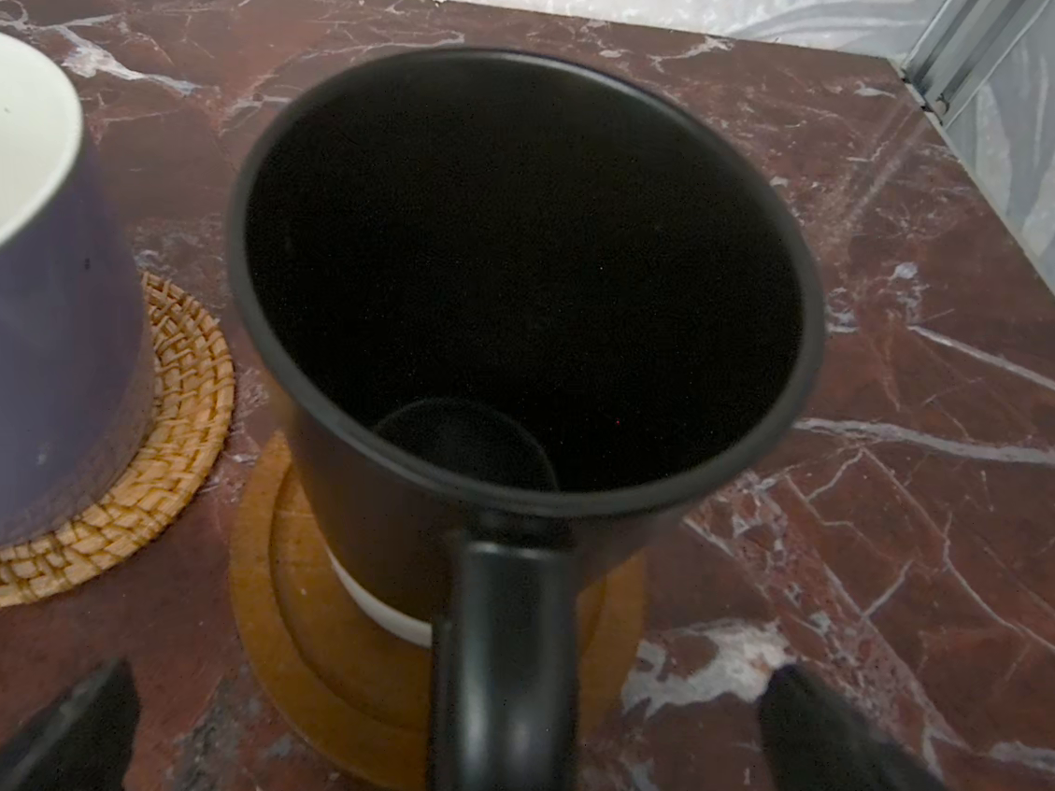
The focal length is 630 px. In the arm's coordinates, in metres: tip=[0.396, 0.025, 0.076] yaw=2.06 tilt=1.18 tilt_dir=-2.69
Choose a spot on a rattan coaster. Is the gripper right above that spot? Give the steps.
Rattan coaster: pixel (168, 466)
Spot straight below the gripper: (430, 693)
Error right in the picture: about -0.069 m
Error up in the picture: about 0.067 m
Picture right, in the arm's axes = (cos(yaw), sin(yaw)) = (cos(2.06), sin(2.06)) = (-0.470, 0.883)
Picture up, in the arm's axes = (-sin(yaw), cos(yaw)) = (-0.883, -0.470)
Move = error right * picture right + error up * picture up = -0.069 * (-0.470, 0.883) + 0.067 * (-0.883, -0.470) = (-0.027, -0.092) m
Target = tip + move = (0.396, 0.025) + (-0.027, -0.092) = (0.369, -0.067) m
Length of the move = sqrt((-0.027)^2 + (-0.092)^2) = 0.096 m
Lined up (within 0.02 m)? 0.096 >= 0.02, so no
